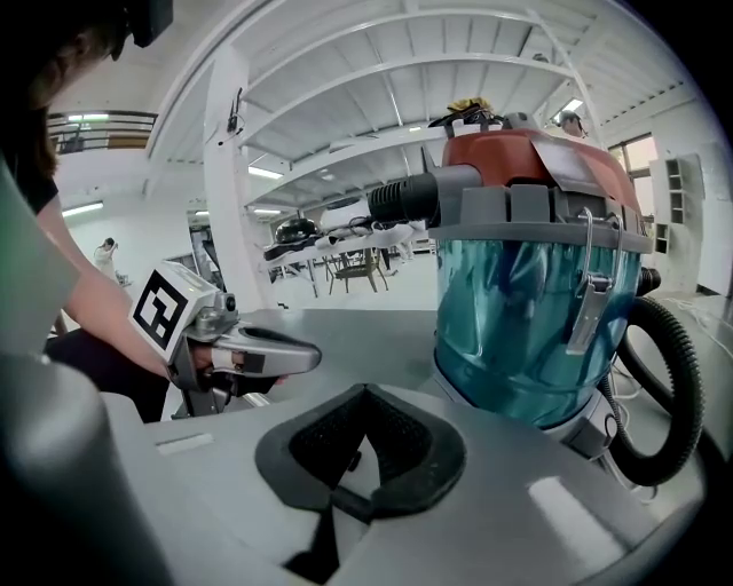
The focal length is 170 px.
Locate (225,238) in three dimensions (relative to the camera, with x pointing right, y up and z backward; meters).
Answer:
(-0.933, 0.381, -0.924)

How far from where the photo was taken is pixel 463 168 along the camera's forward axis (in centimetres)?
15.2

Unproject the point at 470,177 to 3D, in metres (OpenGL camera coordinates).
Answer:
(0.110, 0.126, -0.146)

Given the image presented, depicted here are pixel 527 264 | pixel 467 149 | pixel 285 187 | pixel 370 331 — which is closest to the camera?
pixel 527 264

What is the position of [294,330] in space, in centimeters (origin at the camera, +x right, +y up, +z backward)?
(-31.3, -14.9, -71.9)

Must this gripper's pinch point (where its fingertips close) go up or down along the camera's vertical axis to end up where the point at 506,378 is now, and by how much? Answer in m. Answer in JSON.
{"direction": "down", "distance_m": 0.040}

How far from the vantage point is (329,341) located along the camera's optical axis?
599 millimetres

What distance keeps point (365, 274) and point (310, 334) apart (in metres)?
1.098

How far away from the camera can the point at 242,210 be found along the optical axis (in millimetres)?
894

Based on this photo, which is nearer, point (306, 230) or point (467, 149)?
point (467, 149)

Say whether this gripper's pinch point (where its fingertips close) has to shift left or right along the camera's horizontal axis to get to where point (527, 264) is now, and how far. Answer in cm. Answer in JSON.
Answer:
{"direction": "right", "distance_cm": 14.3}

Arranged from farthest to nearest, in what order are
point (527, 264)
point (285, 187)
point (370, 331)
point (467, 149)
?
point (285, 187) → point (370, 331) → point (467, 149) → point (527, 264)

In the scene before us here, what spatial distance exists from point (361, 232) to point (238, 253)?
83.4cm

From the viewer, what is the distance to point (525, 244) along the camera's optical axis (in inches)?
4.23

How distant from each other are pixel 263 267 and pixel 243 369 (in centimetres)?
100.3

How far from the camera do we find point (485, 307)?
0.540 feet

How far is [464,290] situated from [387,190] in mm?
160

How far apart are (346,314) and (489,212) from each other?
72.6 centimetres

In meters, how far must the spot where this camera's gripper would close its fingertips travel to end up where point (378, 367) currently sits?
0.362

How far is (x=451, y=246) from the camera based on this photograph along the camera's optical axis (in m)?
0.188

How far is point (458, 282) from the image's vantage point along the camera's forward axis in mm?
196

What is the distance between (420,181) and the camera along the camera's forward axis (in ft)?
0.588

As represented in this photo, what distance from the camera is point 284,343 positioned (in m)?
0.166

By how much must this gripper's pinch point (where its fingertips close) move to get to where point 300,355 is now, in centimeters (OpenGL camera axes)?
(-5.9, -0.6, -5.5)

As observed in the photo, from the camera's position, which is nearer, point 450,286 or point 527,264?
point 527,264

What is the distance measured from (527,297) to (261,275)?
127.9cm

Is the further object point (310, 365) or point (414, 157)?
point (414, 157)
